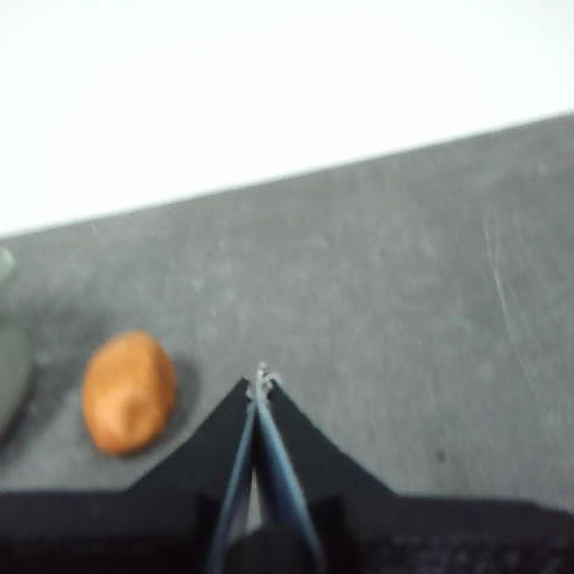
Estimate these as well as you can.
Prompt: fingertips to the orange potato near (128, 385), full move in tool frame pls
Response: Left: 8.5 centimeters / down: 11.3 centimeters / forward: 18.4 centimeters.

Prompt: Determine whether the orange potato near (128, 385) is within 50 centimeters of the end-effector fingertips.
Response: Yes.

